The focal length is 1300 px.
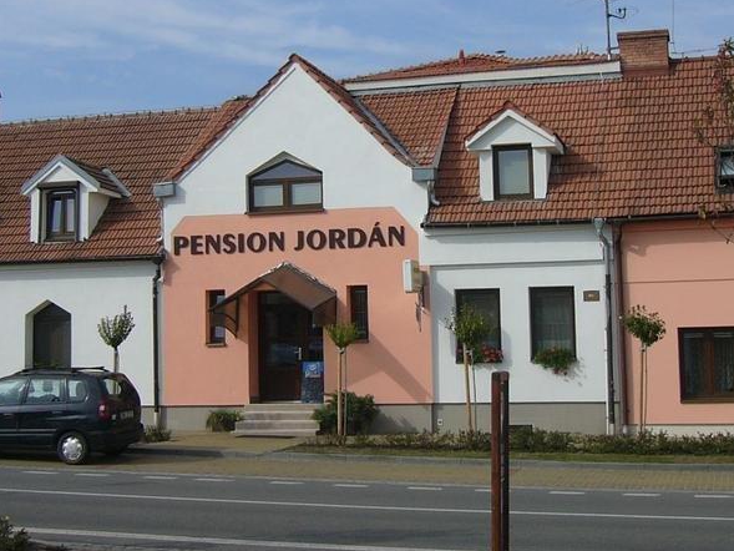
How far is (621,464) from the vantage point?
74.8ft

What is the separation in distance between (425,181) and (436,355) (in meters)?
3.72

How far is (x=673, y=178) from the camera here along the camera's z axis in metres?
27.2

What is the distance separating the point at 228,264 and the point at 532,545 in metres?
16.4

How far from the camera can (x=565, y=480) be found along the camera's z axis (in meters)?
20.7

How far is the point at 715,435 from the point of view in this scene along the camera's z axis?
25140mm

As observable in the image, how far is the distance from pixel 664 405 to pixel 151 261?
459 inches

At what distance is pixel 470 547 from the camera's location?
45.3 ft

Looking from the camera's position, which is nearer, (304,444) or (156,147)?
(304,444)

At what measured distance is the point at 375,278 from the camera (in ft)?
92.5

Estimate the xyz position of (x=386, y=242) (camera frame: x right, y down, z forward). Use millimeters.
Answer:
(428, -714, 28158)

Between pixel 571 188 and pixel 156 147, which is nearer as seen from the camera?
pixel 571 188

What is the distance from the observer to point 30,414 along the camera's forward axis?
23932 mm

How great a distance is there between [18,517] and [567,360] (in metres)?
13.6

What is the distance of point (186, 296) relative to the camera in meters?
29.5

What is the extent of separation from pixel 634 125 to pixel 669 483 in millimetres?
10658

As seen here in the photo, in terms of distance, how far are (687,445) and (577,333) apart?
3.90 metres

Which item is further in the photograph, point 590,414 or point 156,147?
point 156,147

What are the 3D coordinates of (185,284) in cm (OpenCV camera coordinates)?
(-412, 21, 2949)

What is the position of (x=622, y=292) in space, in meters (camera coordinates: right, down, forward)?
(5.21, 0.33, 26.94)

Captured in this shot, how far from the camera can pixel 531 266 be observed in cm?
2732
